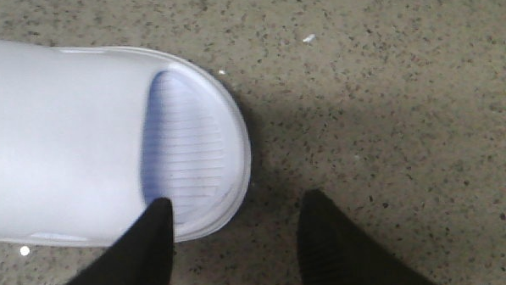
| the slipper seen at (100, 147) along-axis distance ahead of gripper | 6 cm |
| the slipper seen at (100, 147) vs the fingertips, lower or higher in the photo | Higher |
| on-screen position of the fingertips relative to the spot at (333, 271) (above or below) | Above |
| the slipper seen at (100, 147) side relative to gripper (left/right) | Left |
